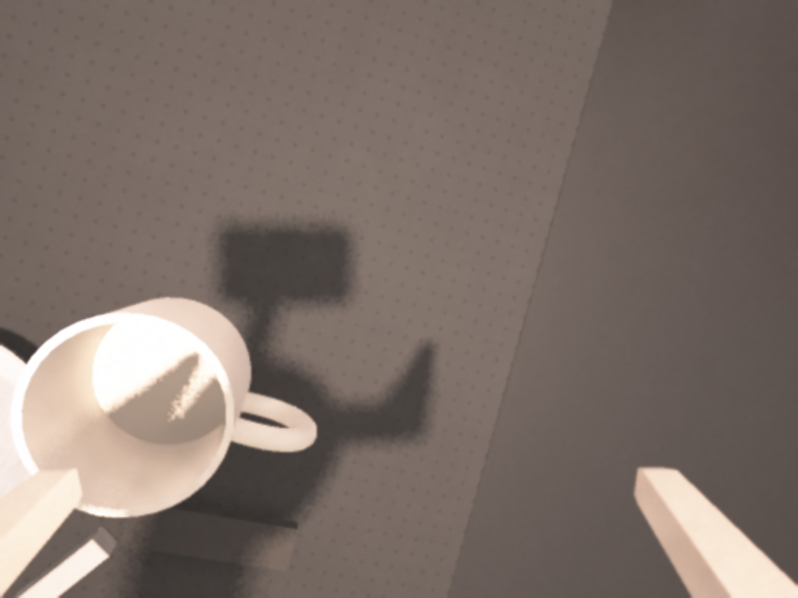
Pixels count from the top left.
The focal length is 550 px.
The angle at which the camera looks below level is 79°.
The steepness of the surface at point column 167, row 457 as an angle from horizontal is 90°.
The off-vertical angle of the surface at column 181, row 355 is 90°.
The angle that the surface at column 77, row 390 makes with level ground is 90°.
